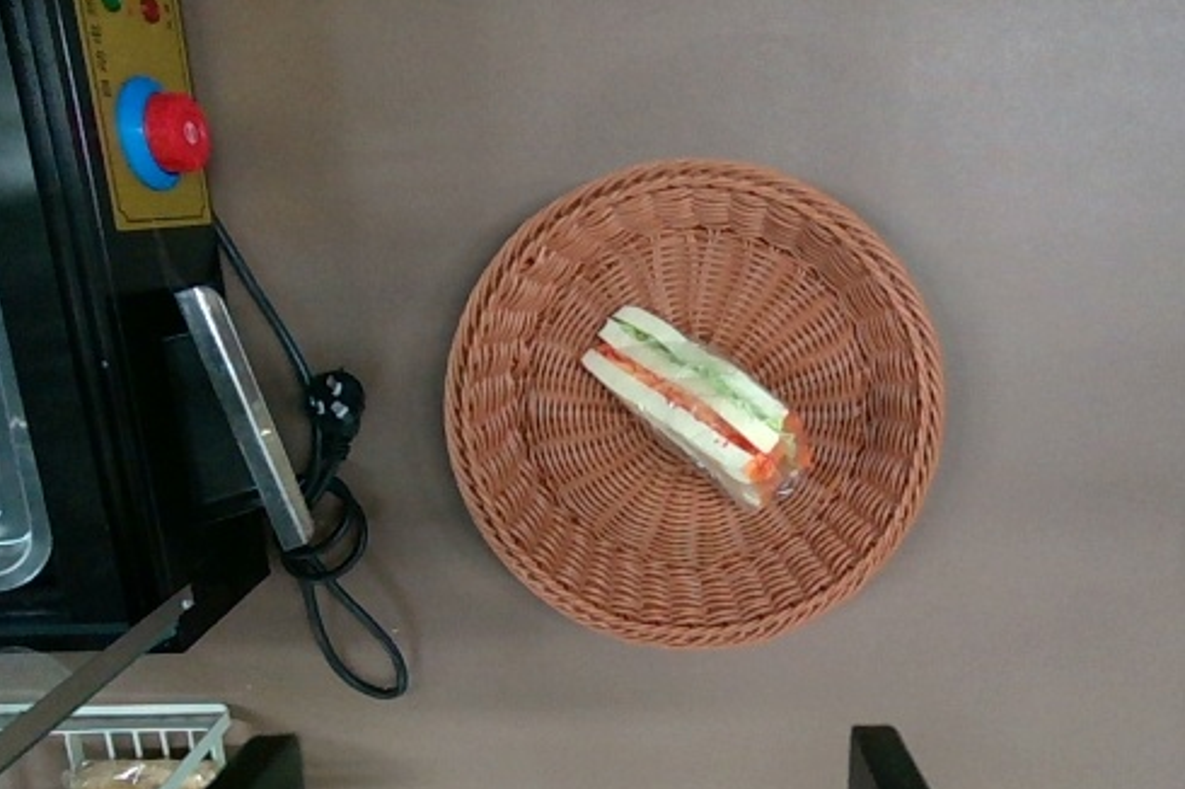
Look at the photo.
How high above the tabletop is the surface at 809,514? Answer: It's 17 mm up.
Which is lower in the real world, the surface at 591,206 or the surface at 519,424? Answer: The surface at 519,424 is lower.
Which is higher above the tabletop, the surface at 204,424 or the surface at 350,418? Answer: The surface at 204,424 is higher.
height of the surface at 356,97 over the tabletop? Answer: It's 0 mm up.
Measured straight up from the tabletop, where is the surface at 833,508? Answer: It's 21 mm up.
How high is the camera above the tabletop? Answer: It's 590 mm up.
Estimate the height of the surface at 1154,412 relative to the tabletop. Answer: Its height is 0 mm.
